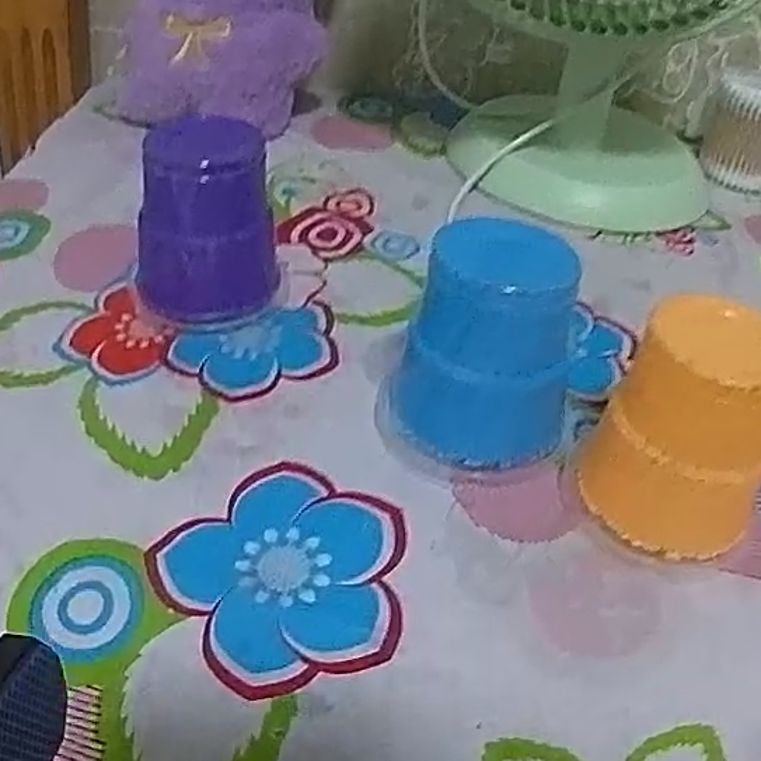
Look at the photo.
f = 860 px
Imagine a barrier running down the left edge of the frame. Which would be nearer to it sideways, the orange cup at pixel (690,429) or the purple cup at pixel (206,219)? the purple cup
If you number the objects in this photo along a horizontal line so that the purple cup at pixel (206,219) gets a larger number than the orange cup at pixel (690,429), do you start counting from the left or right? right
